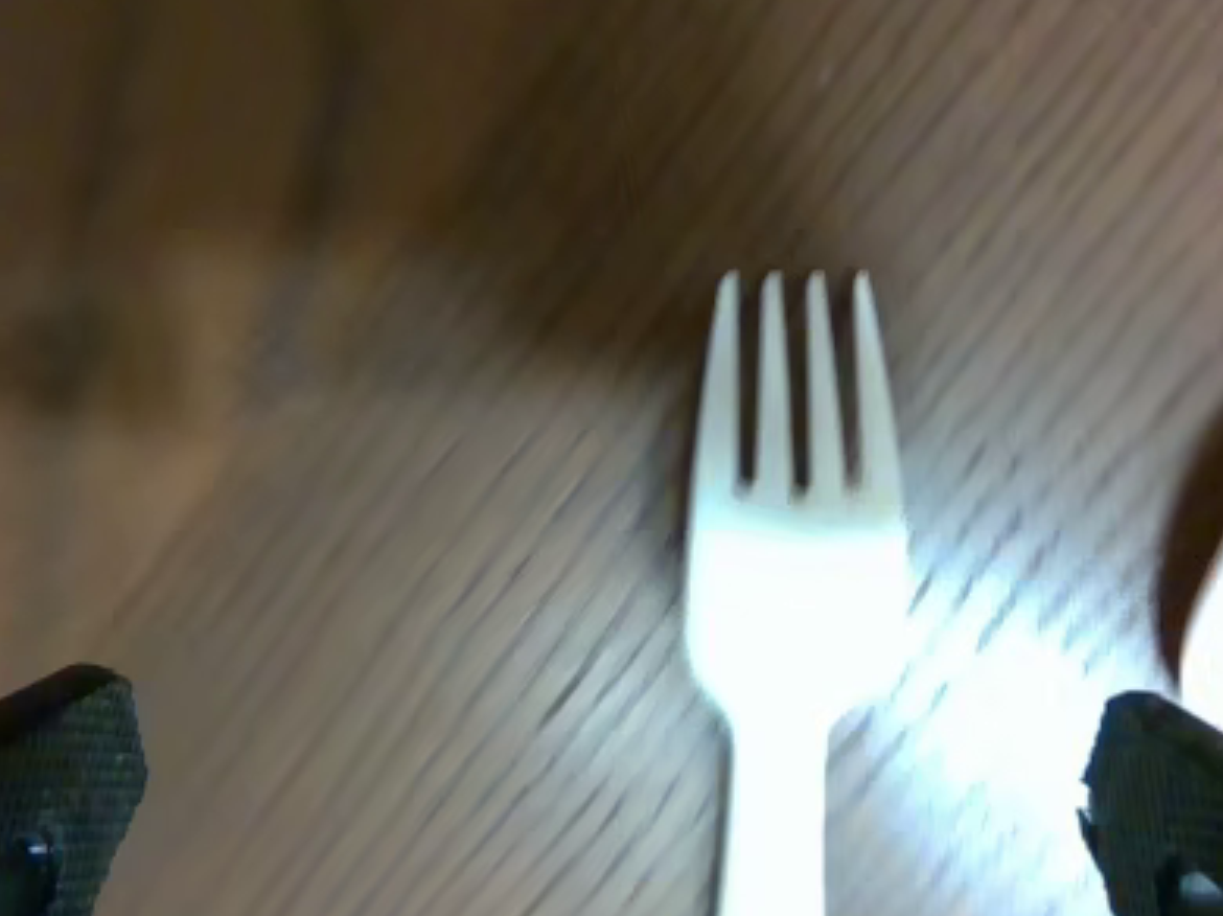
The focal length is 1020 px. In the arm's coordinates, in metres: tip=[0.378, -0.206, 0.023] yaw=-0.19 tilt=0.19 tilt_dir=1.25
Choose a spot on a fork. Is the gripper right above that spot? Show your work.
Fork: at (798, 581)
Going straight down, the gripper lands at: (598, 598)
Offset right in the image ≈ 0.025 m
Offset up in the image ≈ 0.005 m
Image right, in the arm's axes = (cos(yaw), sin(yaw)) = (cos(-0.19), sin(-0.19)) = (0.982, -0.189)
Image up, in the arm's axes = (-sin(yaw), cos(yaw)) = (0.189, 0.982)
Move = offset right · image right + offset up · image up = 0.025 · (0.982, -0.189) + 0.005 · (0.189, 0.982) = (0.025, 0.000) m
Goal = tip + move = (0.378, -0.206) + (0.025, 0.000) = (0.403, -0.206) m
Length of the move = √(0.025² + 0.000²) = 0.025 m
Lined up (within 0.02 m)? 0.025 ≥ 0.02, so no
